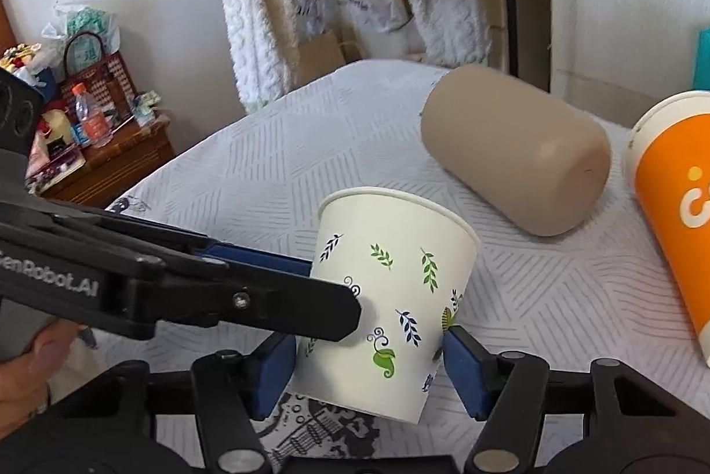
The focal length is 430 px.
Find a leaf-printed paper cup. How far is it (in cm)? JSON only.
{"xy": [391, 299], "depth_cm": 13.2}
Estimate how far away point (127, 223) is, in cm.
16.8
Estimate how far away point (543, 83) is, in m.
1.108
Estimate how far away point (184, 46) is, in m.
1.241
